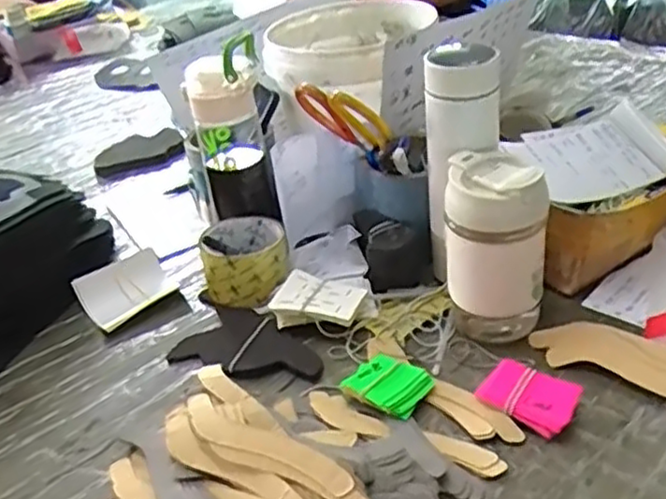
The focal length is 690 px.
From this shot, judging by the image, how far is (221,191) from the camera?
0.74 m

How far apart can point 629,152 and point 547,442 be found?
348 millimetres

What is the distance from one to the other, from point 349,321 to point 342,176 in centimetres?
18.4

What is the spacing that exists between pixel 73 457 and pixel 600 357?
17.15 inches

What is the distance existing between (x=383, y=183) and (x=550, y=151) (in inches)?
6.95

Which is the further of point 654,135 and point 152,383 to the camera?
point 654,135

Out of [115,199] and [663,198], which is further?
[115,199]

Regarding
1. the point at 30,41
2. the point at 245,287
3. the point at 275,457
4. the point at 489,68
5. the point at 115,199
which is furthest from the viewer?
the point at 30,41

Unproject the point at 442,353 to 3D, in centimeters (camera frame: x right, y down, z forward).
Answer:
(9.6, 9.1, 60.8)

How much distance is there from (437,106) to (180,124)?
43.4 centimetres

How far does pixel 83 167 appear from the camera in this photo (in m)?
1.07

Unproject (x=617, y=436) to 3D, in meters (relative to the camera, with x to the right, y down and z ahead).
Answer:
(0.210, 0.138, 0.512)

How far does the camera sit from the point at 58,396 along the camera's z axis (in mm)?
620

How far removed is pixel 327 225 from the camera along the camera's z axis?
759 mm

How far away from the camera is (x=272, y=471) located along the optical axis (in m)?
0.48

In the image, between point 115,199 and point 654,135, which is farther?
point 115,199

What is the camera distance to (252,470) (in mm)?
492

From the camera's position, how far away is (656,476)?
1.573ft

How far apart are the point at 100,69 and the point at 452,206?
104.9cm

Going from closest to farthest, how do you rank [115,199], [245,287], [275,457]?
[275,457] < [245,287] < [115,199]

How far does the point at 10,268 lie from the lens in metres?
0.68

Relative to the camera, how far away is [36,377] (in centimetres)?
64.3

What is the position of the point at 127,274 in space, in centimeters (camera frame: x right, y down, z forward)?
(-21.9, 2.6, 73.9)
